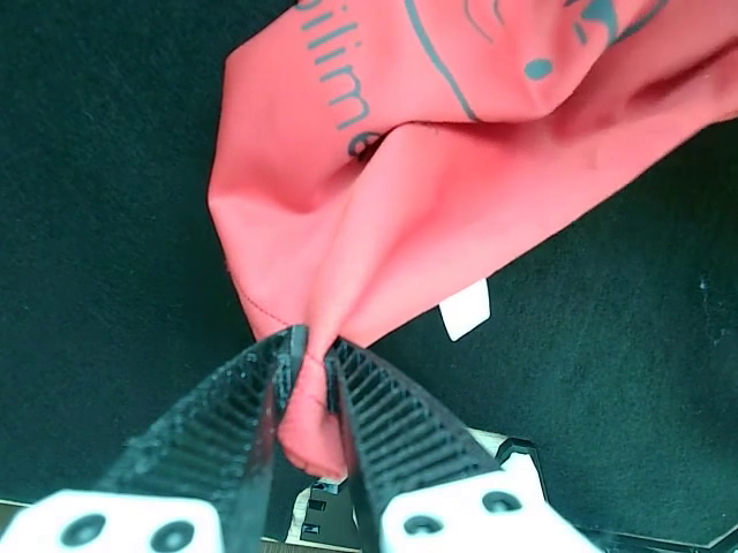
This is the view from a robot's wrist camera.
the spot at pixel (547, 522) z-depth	7.3 cm
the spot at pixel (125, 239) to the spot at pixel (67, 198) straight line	3.1 cm
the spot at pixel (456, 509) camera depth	7.6 cm
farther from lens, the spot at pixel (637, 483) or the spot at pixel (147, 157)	The spot at pixel (637, 483)
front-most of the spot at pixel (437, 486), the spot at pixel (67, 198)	The spot at pixel (437, 486)
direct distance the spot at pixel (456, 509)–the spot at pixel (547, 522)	1.2 cm
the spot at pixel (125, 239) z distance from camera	24.7 cm
